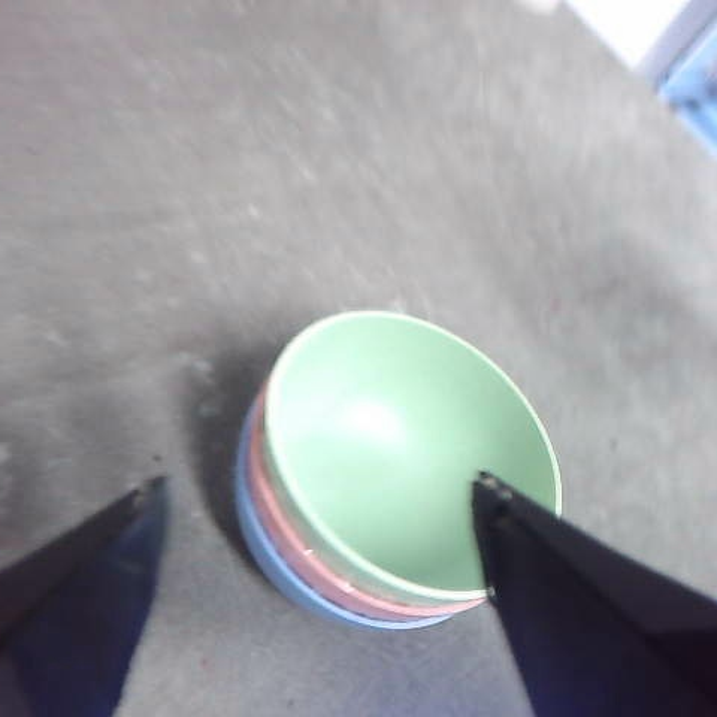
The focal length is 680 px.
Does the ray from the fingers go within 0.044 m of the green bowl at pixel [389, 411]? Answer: No.
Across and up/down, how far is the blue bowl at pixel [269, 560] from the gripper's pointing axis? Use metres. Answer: left 0.024, then down 0.126
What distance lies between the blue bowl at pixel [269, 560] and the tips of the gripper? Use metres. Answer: 0.195
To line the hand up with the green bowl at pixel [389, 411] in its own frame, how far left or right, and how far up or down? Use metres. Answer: right 0.040, then down 0.099
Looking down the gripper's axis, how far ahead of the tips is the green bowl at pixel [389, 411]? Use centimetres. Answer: 25.4
